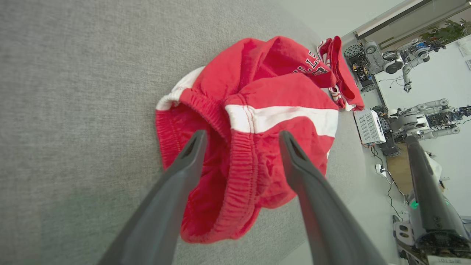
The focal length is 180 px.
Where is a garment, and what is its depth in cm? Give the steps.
Pixel: (344, 90)
Opposite edges: (326, 40), (351, 109)
Size in the image = √((351 - 326)² + (109 - 40)²) = 73 px
True size ≈ 18.7 cm
Distance from the camera = focal length · true size / size in the image = 180 · 18.7 / 73 = 46.1 cm
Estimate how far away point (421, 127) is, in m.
1.852
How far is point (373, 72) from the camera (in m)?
2.406
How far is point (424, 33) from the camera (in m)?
3.337
